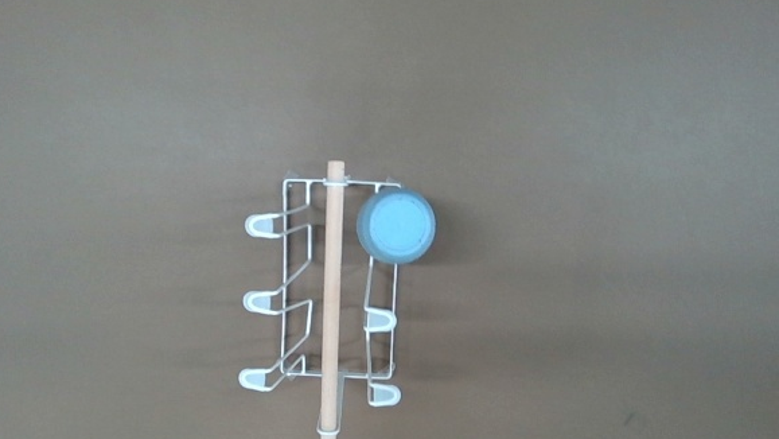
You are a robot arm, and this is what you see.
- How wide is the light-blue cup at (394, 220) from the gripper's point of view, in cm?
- Just about 6.8 cm.
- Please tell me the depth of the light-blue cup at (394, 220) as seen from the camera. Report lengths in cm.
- Around 44.0 cm.
